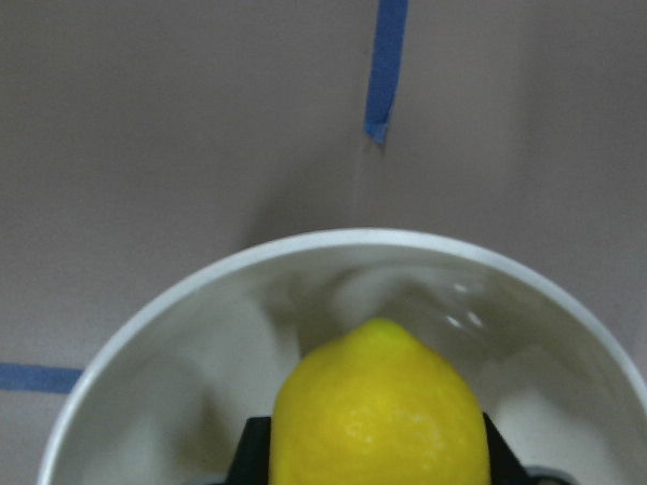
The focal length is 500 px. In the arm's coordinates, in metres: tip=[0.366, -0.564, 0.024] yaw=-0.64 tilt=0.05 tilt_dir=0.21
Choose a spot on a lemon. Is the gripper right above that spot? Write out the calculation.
Lemon: pixel (378, 432)
Going straight down, the gripper lands at: (365, 440)
Offset right in the picture ≈ 0.000 m
Offset up in the picture ≈ 0.019 m
Picture right, in the arm's axes = (cos(yaw), sin(yaw)) = (cos(-0.64), sin(-0.64)) = (0.802, -0.597)
Picture up, in the arm's axes = (-sin(yaw), cos(yaw)) = (0.597, 0.802)
Move = offset right * picture right + offset up * picture up = 0.000 * (0.802, -0.597) + 0.019 * (0.597, 0.802) = (0.011, 0.015) m
Goal = tip + move = (0.366, -0.564) + (0.011, 0.015) = (0.377, -0.549) m
Length of the move = sqrt(0.011^2 + 0.015^2) = 0.019 m
Lined up (within 0.02 m)? 0.019 < 0.02, so yes
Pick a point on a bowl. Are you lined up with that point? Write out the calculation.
Bowl: pixel (337, 242)
Going straight down, the gripper lands at: (365, 440)
Offset right in the picture ≈ -0.007 m
Offset up in the picture ≈ 0.063 m
Picture right, in the arm's axes = (cos(yaw), sin(yaw)) = (cos(-0.64), sin(-0.64)) = (0.802, -0.597)
Picture up, in the arm's axes = (-sin(yaw), cos(yaw)) = (0.597, 0.802)
Move = offset right * picture right + offset up * picture up = -0.007 * (0.802, -0.597) + 0.063 * (0.597, 0.802) = (0.032, 0.055) m
Goal = tip + move = (0.366, -0.564) + (0.032, 0.055) = (0.398, -0.509) m
Length of the move = sqrt(0.032^2 + 0.055^2) = 0.064 m
Lined up (within 0.02 m)? 0.064 >= 0.02, so no
